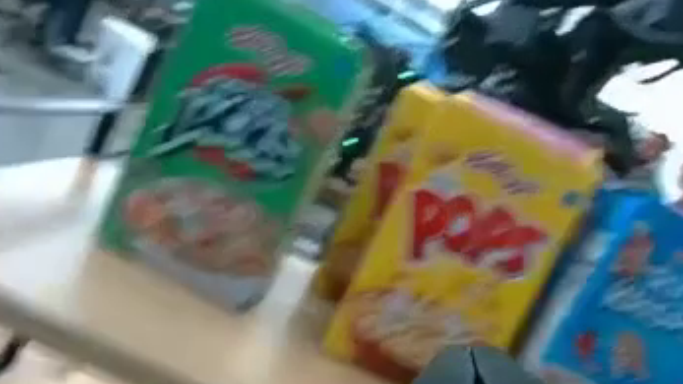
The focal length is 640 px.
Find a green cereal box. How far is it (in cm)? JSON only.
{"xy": [262, 73], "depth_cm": 26.1}
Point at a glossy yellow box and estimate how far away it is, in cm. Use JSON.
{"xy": [477, 227], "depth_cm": 27.2}
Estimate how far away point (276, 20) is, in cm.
25.8
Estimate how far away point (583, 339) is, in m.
0.261
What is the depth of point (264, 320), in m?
0.286
